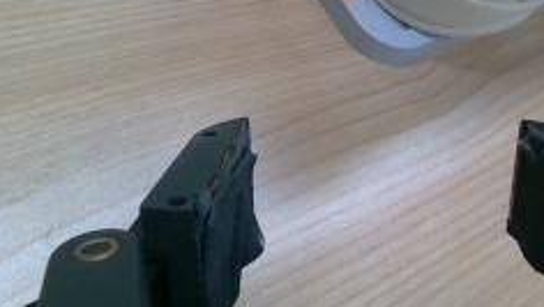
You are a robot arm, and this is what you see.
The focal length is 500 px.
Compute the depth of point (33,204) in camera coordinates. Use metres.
Roughly 0.153 metres.
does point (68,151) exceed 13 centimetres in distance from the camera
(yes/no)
yes
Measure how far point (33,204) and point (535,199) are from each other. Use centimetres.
My estimate is 13.4 centimetres.
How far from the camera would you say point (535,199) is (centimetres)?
Its depth is about 9.1 centimetres.
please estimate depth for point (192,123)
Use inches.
About 6.9 inches.
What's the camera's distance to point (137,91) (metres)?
It's about 0.175 metres away.
